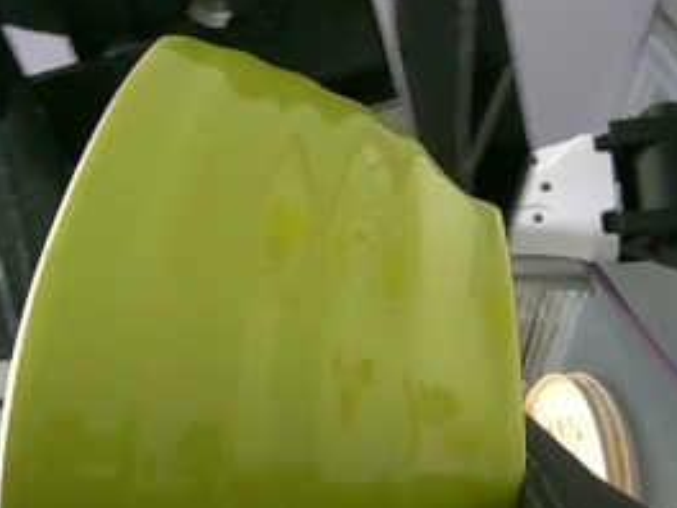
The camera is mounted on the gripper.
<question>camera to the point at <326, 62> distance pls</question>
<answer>24.5 cm</answer>
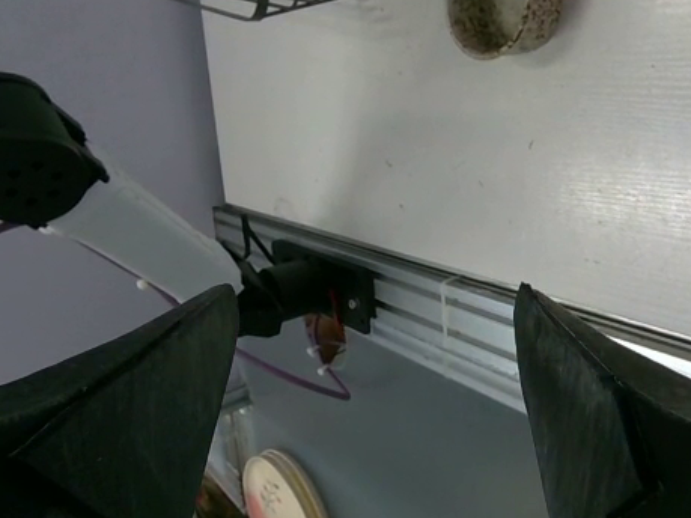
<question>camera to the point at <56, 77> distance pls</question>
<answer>76.0 cm</answer>
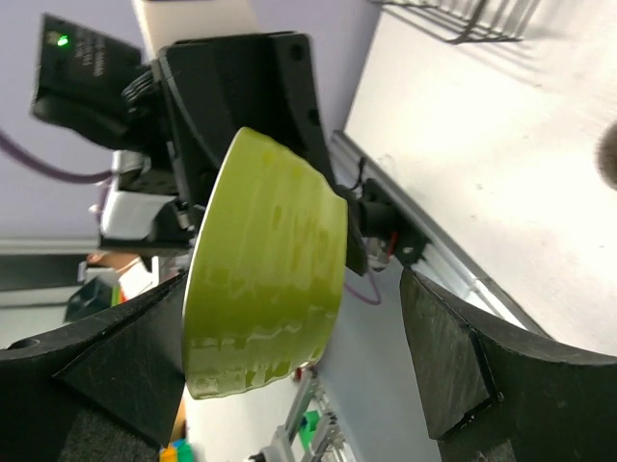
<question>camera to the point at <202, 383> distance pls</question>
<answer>12.1 cm</answer>
